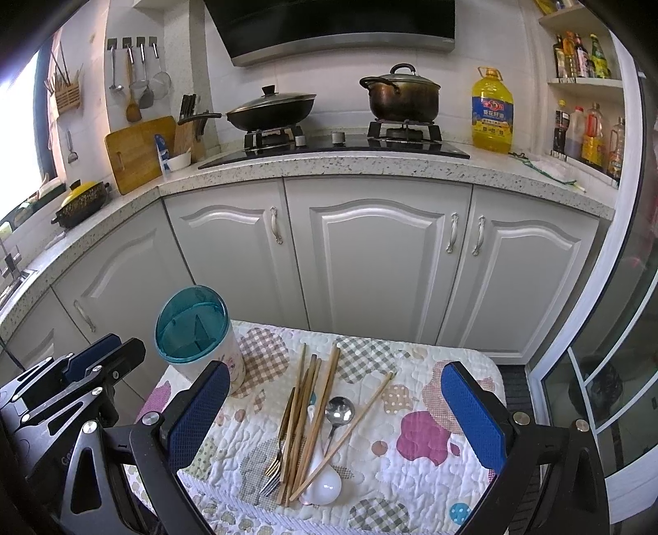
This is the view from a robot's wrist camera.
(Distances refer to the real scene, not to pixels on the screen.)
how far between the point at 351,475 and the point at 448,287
In the real scene, the point at 351,475 and the point at 448,287 are separated by 563 mm, point to point.
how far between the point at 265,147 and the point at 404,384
In the real scene, the point at 265,147 and the point at 404,384 are separated by 781 mm, point to point.
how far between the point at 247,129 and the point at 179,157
In the real scene, the point at 247,129 and the point at 179,157 are separated by 342 mm, point to point.
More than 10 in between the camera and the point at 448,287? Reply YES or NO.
YES
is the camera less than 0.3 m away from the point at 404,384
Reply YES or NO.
NO
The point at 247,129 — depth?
The distance from the camera to the point at 247,129 is 710 mm.
